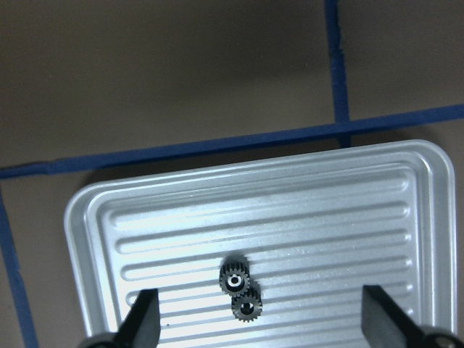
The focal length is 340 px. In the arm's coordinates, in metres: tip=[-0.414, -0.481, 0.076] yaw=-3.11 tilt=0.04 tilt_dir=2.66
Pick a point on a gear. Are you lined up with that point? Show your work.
Gear: at (234, 277)
Where the gripper would land: (246, 244)
Gap right in the image ≈ -0.009 m
Gap up in the image ≈ -0.022 m
Image right, in the arm's axes = (cos(yaw), sin(yaw)) = (cos(-3.11), sin(-3.11)) = (-1.000, -0.032)
Image up, in the arm's axes = (-sin(yaw), cos(yaw)) = (0.032, -1.000)
Move = gap right × image right + gap up × image up = -0.009 × (-1.000, -0.032) + (-0.022) × (0.032, -1.000) = (0.008, 0.022) m
Target = tip + move = (-0.414, -0.481) + (0.008, 0.022) = (-0.406, -0.459) m
Length of the move = √(0.008² + 0.022²) = 0.023 m
Lined up (within 0.02 m)? 0.023 ≥ 0.02, so no
